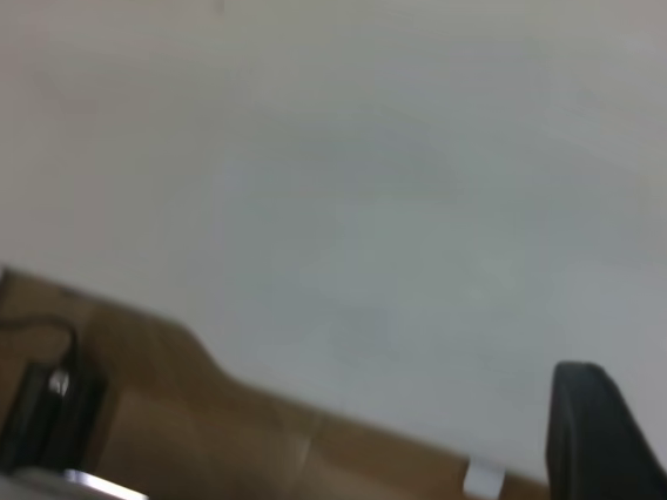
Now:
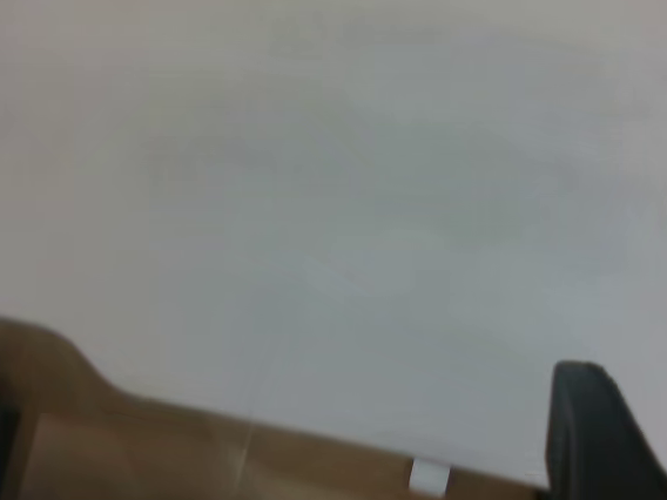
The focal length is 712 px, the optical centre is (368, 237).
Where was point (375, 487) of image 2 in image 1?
[430, 485]
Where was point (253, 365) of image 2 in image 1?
[323, 362]
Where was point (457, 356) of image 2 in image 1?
[515, 369]
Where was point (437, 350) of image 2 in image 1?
[496, 362]
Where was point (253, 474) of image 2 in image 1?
[318, 462]
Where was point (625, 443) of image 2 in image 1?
on the gripper
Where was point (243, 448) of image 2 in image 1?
[311, 438]
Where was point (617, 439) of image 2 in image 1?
on the gripper
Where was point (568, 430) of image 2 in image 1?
on the gripper
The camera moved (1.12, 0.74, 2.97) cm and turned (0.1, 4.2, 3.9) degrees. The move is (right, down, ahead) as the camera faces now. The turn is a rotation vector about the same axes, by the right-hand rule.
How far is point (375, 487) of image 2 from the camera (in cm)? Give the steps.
Same point in image 1: (430, 485)
Lens distortion: small
With the camera's turn undone = (430, 485) rotated by (-0.1, -4.2, -3.9) degrees = (394, 482)
Shift in x = 394 - 375 = 19 px
Pixels from centre = 394 - 368 = 26 px
Depth = (focal length · move right - pixels from centre · move ahead) / shift = (712 · 1.12 - 26 · 2.97) / 19 = (797.44 - 77.22) / 19 = 720.22 / 19 = 37.9 cm
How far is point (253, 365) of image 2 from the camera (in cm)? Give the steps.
Same point in image 1: (323, 362)
Lens distortion: small
With the camera's turn undone = (323, 362) rotated by (-0.1, -4.2, -3.9) degrees = (279, 369)
Shift in x = 279 - 253 = 26 px
Pixels from centre = 279 - 368 = -89 px
Depth = (focal length · move right - pixels from centre · move ahead) / shift = (712 · 1.12 - (-89) · 2.97) / 26 = (797.44 - (-264.33)) / 26 = 1061.77 / 26 = 40.8 cm
